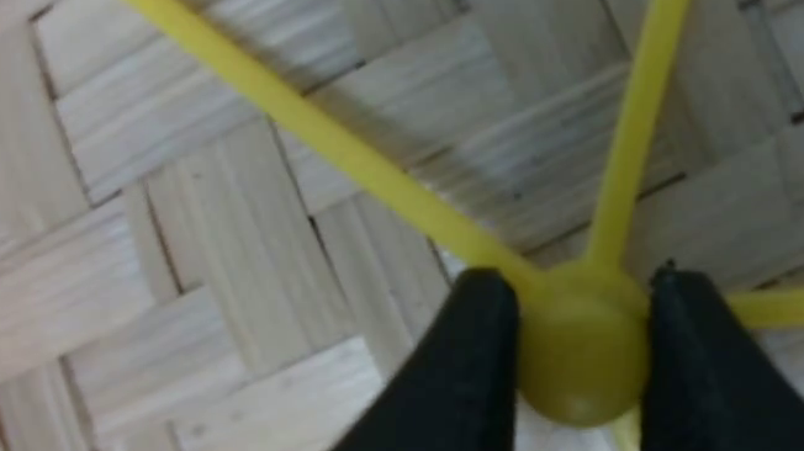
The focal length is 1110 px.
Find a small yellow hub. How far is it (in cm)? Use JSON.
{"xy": [583, 311], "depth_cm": 10.7}
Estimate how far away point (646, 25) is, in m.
0.118
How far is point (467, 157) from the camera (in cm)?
12.0
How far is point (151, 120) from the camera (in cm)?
12.6
